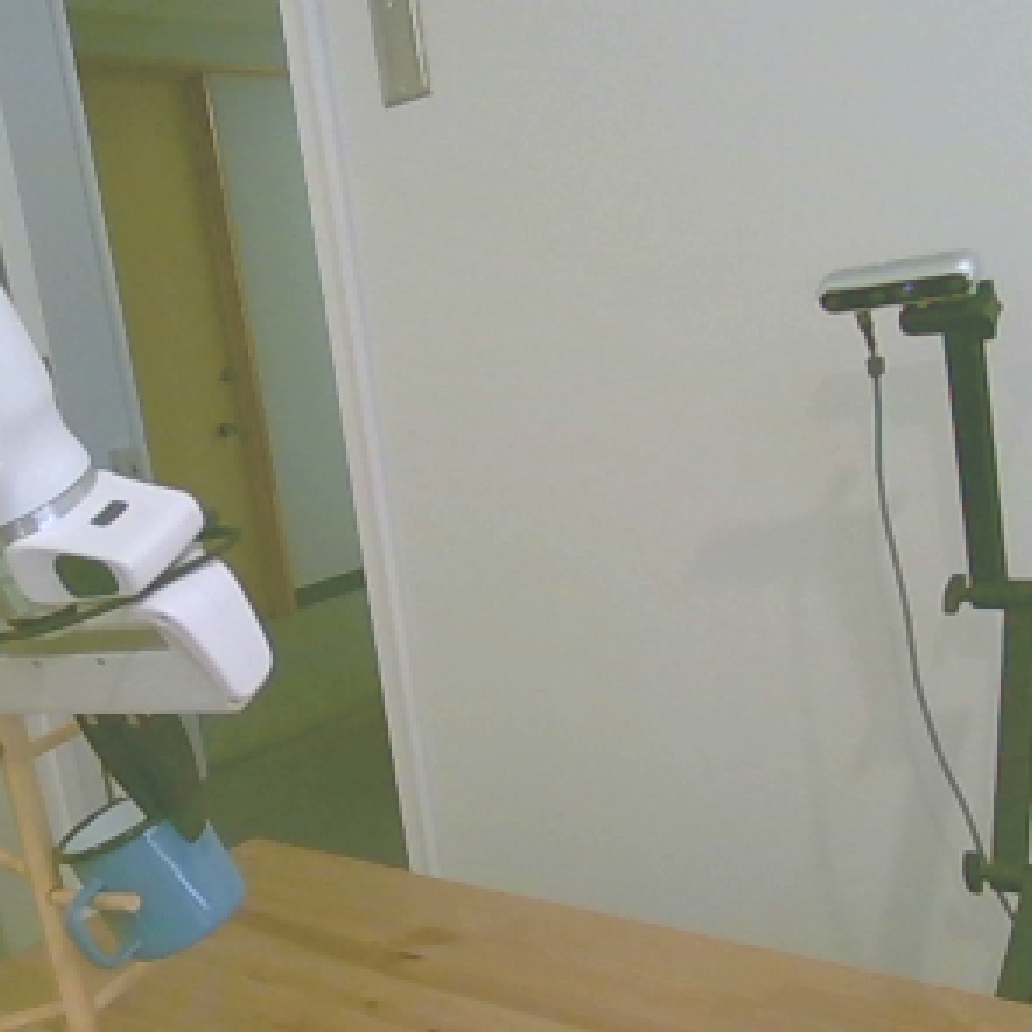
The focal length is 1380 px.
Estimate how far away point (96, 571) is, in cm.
64.5
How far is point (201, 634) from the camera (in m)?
0.660
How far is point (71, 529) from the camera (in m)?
0.654
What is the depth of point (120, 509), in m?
0.666
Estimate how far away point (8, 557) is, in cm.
65.2
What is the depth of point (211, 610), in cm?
66.6
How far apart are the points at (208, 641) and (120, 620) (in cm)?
5.4
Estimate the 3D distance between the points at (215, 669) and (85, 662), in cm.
8.4
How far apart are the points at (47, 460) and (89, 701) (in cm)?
14.0
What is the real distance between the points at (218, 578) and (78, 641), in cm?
8.9
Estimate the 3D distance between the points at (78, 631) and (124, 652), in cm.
2.8
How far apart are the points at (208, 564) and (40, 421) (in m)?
0.102
